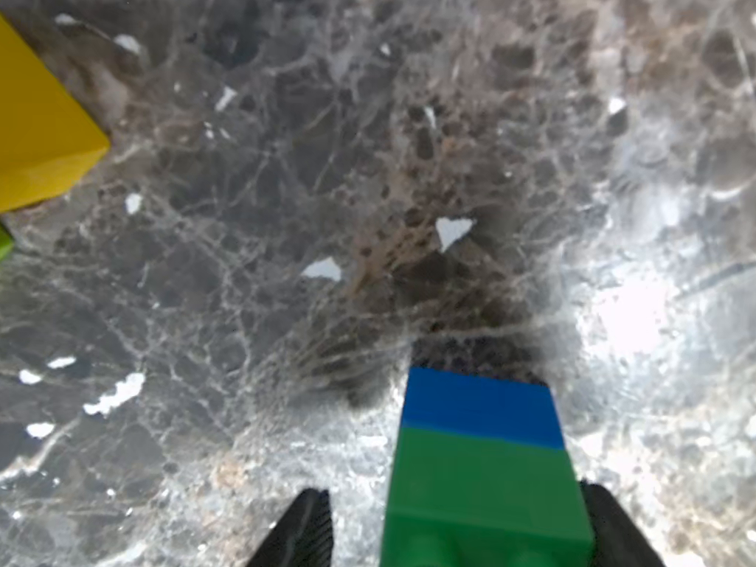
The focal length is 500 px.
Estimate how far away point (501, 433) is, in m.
0.092
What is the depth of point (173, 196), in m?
0.102
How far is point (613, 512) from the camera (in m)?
0.083
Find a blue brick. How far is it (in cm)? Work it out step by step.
Location: (454, 402)
Edges: (407, 396), (557, 418)
Span in pixels = sqrt((557 - 407)^2 + (418 - 396)^2) = 152 px
True span ≈ 3.0 cm
Depth = focal length * true span / span in pixels = 500 * 3.0 / 152 = 9.9 cm
